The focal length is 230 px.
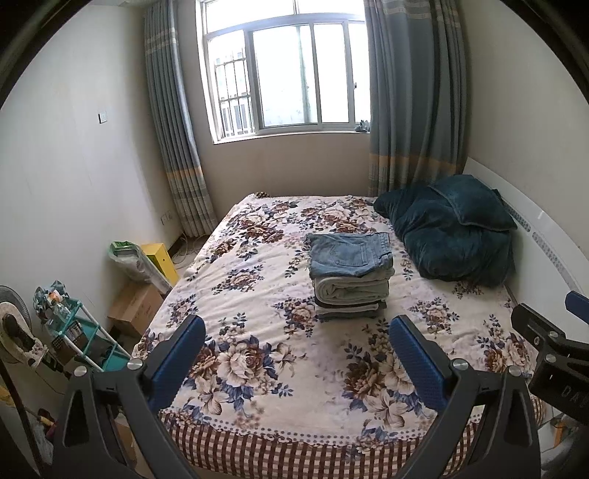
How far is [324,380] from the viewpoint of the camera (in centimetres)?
68.0

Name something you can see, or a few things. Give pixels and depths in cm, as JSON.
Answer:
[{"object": "floral bedspread", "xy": [258, 324], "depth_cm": 89.0}]

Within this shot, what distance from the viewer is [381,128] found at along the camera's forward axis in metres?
1.493

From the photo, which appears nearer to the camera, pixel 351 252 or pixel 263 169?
pixel 351 252

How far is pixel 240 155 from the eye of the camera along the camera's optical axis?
1.910 metres

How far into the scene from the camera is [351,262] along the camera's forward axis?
0.785 metres

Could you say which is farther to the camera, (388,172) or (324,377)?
(388,172)

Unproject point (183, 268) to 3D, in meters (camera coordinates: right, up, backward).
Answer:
(-1.124, -0.190, -1.991)

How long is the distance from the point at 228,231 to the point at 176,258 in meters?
1.033

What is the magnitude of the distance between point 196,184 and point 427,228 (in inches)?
79.20

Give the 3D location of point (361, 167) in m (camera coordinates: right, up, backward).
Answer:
(0.538, 0.703, -1.820)

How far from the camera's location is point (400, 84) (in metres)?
1.269

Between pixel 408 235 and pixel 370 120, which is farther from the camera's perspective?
pixel 370 120

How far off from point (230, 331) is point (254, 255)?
512 mm

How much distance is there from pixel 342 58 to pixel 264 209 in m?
1.480

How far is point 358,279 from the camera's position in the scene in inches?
29.40

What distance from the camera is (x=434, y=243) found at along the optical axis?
39.07 inches

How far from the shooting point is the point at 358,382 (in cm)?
66.1
